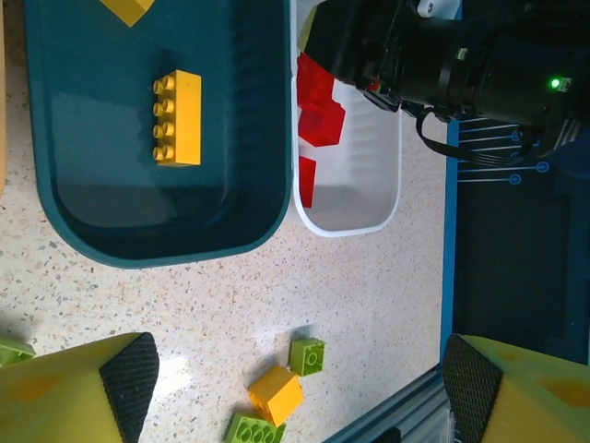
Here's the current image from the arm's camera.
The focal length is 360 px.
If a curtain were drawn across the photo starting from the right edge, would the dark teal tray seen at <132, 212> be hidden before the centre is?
No.
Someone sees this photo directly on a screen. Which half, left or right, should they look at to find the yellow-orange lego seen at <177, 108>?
Left.
